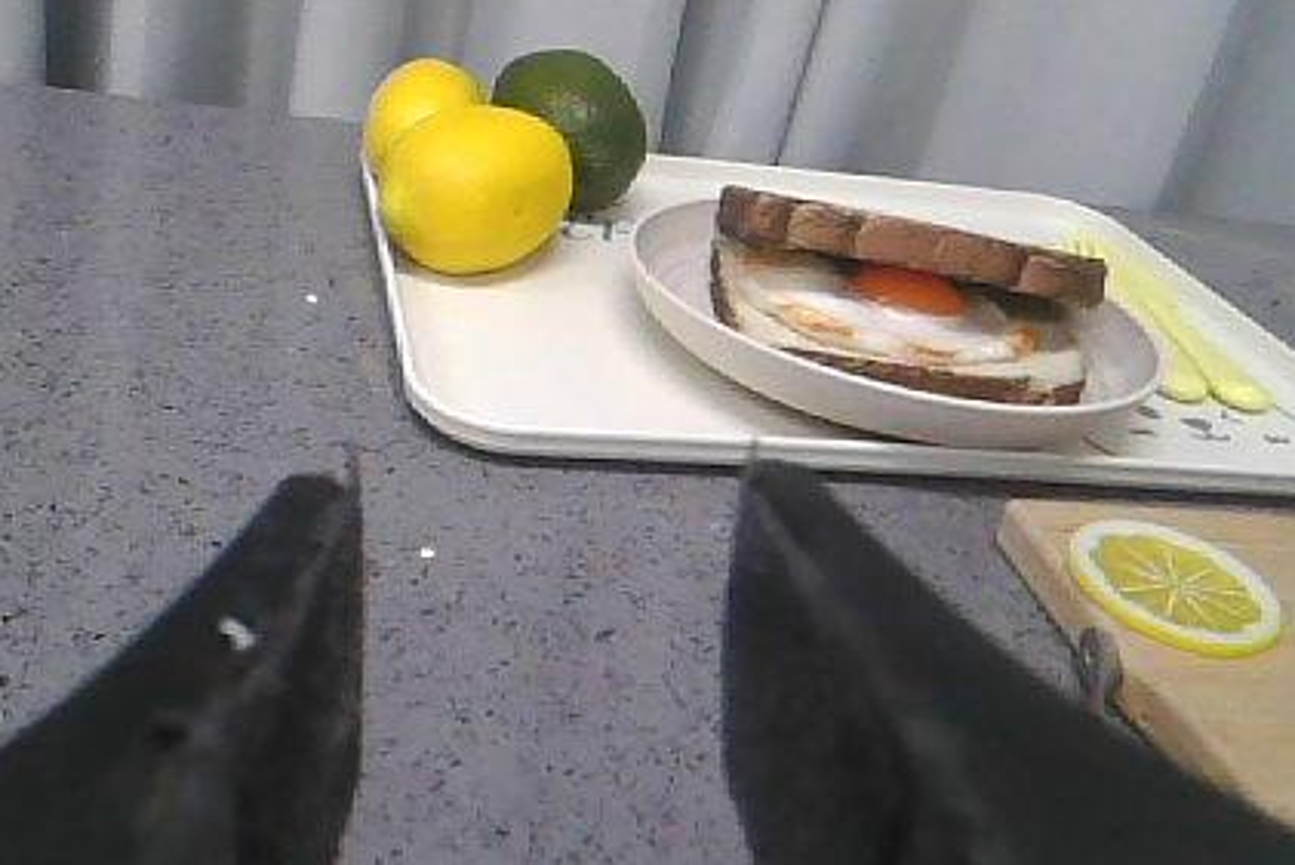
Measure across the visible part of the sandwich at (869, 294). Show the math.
Physical size ≈ 13.6 cm
Edges: (712, 263), (1074, 336)
Size in the image = √((1074 - 712)² + (336 - 263)²) = 369 px
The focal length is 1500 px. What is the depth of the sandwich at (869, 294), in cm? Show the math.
Depth = focal length · physical size / size in the image = 1500 · 13.6 / 369 = 55.3 cm
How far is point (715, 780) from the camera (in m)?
0.350
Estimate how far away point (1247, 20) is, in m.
0.808
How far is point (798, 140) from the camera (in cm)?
79.4
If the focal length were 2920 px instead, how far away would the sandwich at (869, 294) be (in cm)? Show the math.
Depth = focal length · physical size / size in the image = 2920 · 13.6 / 369 = 107.6 cm
